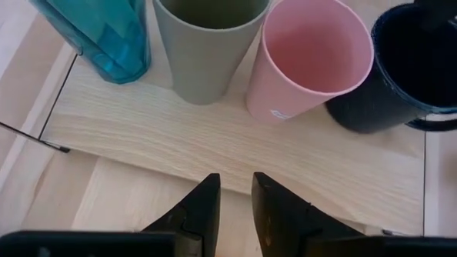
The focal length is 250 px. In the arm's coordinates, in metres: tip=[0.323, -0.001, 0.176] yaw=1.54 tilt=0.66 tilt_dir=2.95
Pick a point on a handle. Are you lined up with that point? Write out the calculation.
Handle: at (425, 125)
Where the gripper would land if lowered vertically: (206, 202)
Gap right in the picture ≈ 0.217 m
Gap up in the picture ≈ 0.073 m
Picture right, in the arm's axes = (cos(yaw), sin(yaw)) = (cos(1.54), sin(1.54)) = (0.031, 1.000)
Picture up, in the arm's axes = (-sin(yaw), cos(yaw)) = (-1.000, 0.031)
Move = gap right × picture right + gap up × picture up = 0.217 × (0.031, 1.000) + 0.073 × (-1.000, 0.031) = (-0.066, 0.219) m
Target = tip + move = (0.323, -0.001) + (-0.066, 0.219) = (0.257, 0.218) m
Distance to move = √((-0.066)² + 0.219²) = 0.229 m
Lined up (within 0.02 m)? 0.229 ≥ 0.02, so no
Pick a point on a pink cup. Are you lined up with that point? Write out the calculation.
Pink cup: at (312, 65)
Where the gripper would land if lowered vertically: (206, 202)
Gap right in the picture ≈ 0.092 m
Gap up in the picture ≈ 0.121 m
Picture right, in the arm's axes = (cos(yaw), sin(yaw)) = (cos(1.54), sin(1.54)) = (0.031, 1.000)
Picture up, in the arm's axes = (-sin(yaw), cos(yaw)) = (-1.000, 0.031)
Move = gap right × picture right + gap up × picture up = 0.092 × (0.031, 1.000) + 0.121 × (-1.000, 0.031) = (-0.118, 0.096) m
Target = tip + move = (0.323, -0.001) + (-0.118, 0.096) = (0.205, 0.095) m
Distance to move = √((-0.118)² + 0.096²) = 0.152 m
Lined up (within 0.02 m)? 0.152 ≥ 0.02, so no
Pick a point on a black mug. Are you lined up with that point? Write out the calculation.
Black mug: at (411, 101)
Where the gripper would land if lowered vertically: (206, 202)
Gap right in the picture ≈ 0.148 m
Gap up in the picture ≈ 0.071 m
Picture right, in the arm's axes = (cos(yaw), sin(yaw)) = (cos(1.54), sin(1.54)) = (0.031, 1.000)
Picture up, in the arm's axes = (-sin(yaw), cos(yaw)) = (-1.000, 0.031)
Move = gap right × picture right + gap up × picture up = 0.148 × (0.031, 1.000) + 0.071 × (-1.000, 0.031) = (-0.066, 0.150) m
Target = tip + move = (0.323, -0.001) + (-0.066, 0.150) = (0.257, 0.149) m
Distance to move = √((-0.066)² + 0.150²) = 0.164 m
Lined up (within 0.02 m)? 0.164 ≥ 0.02, so no
